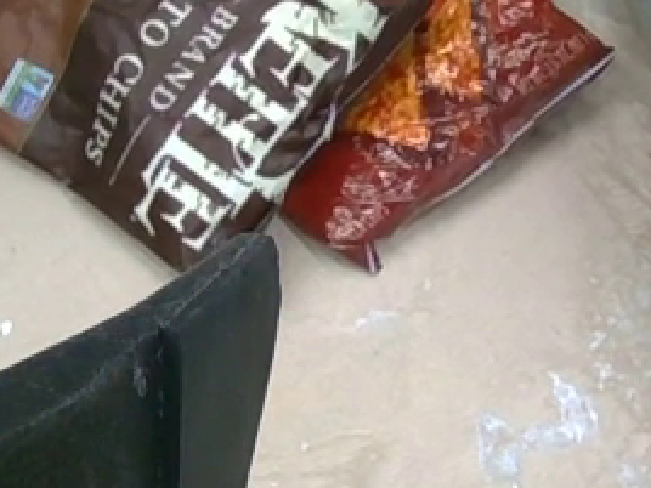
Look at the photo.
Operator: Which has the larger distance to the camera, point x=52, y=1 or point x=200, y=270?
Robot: point x=52, y=1
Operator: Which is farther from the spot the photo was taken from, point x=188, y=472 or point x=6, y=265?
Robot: point x=6, y=265
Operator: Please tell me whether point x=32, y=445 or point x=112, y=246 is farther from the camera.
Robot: point x=112, y=246
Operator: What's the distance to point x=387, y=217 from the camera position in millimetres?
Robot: about 441mm
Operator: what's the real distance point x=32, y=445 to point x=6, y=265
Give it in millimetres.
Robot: about 409mm
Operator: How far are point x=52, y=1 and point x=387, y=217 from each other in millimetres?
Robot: about 183mm
